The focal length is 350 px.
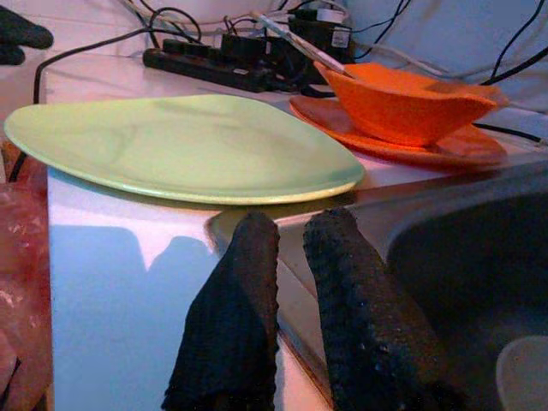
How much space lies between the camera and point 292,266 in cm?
14.5

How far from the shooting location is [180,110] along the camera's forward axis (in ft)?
1.09

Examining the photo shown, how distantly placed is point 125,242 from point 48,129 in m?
0.13

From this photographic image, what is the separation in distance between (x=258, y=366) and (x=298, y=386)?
0.05 meters

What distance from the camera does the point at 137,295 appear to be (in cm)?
12.6

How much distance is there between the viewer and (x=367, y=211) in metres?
0.20

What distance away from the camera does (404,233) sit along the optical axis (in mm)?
204

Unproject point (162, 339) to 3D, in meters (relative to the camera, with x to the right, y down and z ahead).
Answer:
(-0.036, 0.044, 0.111)

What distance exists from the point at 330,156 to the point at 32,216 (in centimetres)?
30.9

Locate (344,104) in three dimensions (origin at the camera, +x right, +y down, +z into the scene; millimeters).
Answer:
(70, -98, 338)

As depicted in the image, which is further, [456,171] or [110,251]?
[456,171]

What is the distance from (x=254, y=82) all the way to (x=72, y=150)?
1.131 ft

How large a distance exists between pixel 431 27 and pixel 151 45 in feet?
1.67

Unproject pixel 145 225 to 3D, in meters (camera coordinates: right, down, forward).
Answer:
(-0.061, 0.011, 0.163)

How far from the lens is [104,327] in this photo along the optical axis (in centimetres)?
11.3

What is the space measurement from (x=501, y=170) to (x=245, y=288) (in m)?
0.33

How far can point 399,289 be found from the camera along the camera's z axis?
0.07 m

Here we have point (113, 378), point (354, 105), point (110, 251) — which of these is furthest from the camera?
point (354, 105)

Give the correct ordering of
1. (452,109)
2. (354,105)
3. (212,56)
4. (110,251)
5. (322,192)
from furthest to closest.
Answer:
(212,56)
(354,105)
(452,109)
(322,192)
(110,251)

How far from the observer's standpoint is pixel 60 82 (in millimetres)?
427

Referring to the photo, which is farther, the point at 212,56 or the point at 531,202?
the point at 212,56

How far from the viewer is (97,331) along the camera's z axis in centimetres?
11.1

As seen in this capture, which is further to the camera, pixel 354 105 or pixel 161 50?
pixel 161 50
